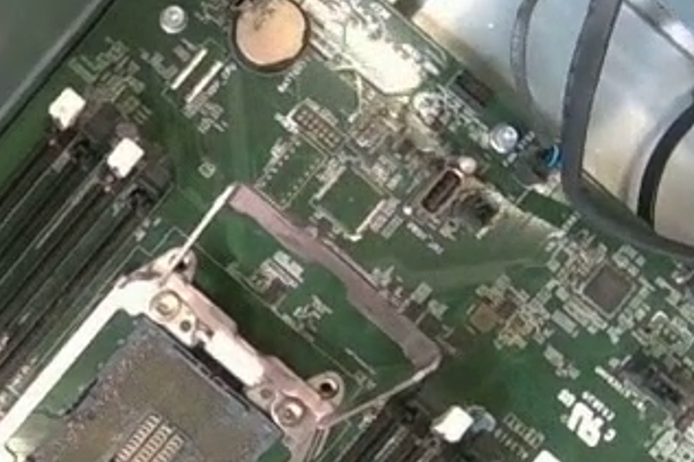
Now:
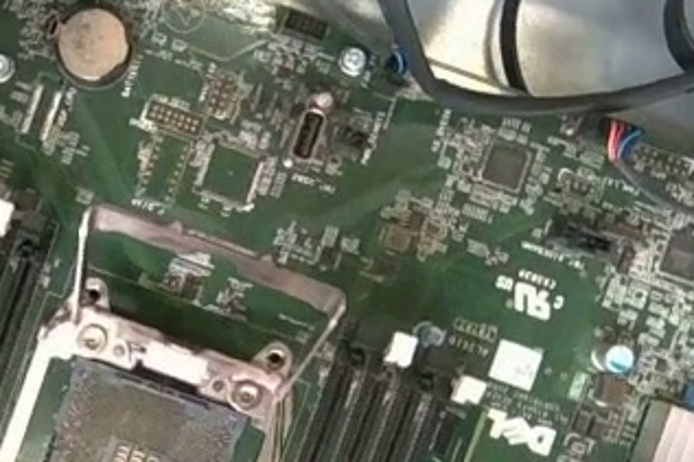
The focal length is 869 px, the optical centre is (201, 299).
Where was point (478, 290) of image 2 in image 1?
[539, 394]
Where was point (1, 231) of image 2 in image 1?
[122, 172]
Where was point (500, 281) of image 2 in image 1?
[562, 394]
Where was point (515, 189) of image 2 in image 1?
[609, 314]
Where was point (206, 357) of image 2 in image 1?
[268, 363]
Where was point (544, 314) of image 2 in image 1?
[591, 440]
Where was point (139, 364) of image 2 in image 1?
[199, 345]
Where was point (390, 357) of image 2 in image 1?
[440, 428]
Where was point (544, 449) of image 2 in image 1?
out of view
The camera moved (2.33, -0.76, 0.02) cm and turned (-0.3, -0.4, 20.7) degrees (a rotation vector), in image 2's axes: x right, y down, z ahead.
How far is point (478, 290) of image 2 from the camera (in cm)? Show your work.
Same point in image 1: (539, 394)
Lens distortion: small
Corrected for the turn = (539, 394) rotated by (0.3, 0.4, -20.7) degrees = (557, 263)
Shift in x = 557 - 478 = 79 px
Pixels from centre = 557 - 201 = 356 px
Depth = (focal length * move right - pixels from centre * move ahead) / shift = (869 * 2.33 - 356 * 0.02) / 79 = (2024.77 - 7.12) / 79 = 2017.65 / 79 = 25.5 cm
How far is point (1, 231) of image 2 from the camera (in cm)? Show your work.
Same point in image 1: (122, 172)
Lens distortion: small
Corrected for the turn = (122, 172) rotated by (0.3, 0.4, -20.7) degrees = (87, 203)
Shift in x = 87 - 1 = 86 px
Pixels from centre = 87 - 201 = -114 px
Depth = (focal length * move right - pixels from centre * move ahead) / shift = (869 * 2.33 - (-114) * 0.02) / 86 = (2024.77 - (-2.28)) / 86 = 2027.05 / 86 = 23.6 cm
